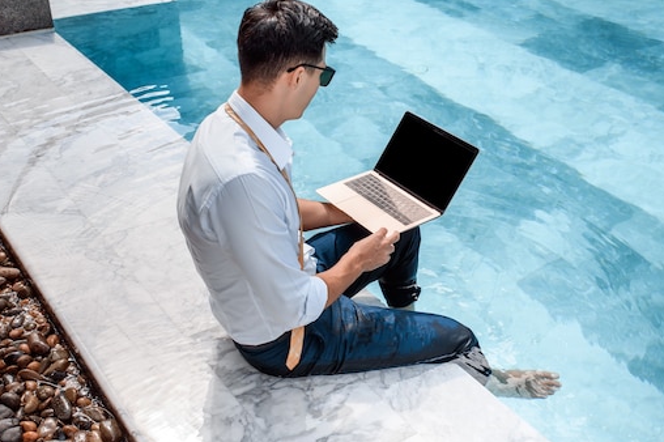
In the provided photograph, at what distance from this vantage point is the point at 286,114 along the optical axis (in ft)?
7.19

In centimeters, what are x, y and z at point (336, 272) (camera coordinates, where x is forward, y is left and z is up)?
(234, -2, -17)

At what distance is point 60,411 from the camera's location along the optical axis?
254 centimetres

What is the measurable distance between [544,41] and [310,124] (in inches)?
106

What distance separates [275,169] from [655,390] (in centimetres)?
261

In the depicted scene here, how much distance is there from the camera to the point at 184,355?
2.71m

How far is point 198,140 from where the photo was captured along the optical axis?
2110 millimetres

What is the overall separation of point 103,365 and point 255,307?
2.66ft

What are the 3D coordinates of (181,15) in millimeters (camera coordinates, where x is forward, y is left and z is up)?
(7352, 1525, 2081)

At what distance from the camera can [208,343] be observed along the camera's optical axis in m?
2.76

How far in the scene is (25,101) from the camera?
4519 mm

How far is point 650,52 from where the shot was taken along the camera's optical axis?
6.72 metres

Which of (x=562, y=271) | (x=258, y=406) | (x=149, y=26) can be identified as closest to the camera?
(x=258, y=406)

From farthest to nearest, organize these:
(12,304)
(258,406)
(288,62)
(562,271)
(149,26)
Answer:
(149,26)
(562,271)
(12,304)
(258,406)
(288,62)

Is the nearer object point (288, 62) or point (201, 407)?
point (288, 62)

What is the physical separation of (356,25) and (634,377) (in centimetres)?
474

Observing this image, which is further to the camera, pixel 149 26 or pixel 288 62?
pixel 149 26

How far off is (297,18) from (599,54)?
5.44 m

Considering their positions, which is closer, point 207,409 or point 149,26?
point 207,409

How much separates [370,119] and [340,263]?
3536mm

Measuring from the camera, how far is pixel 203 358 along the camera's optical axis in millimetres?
2693

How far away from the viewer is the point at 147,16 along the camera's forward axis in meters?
6.84

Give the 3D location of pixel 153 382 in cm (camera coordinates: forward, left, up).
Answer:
(261, 64, -58)
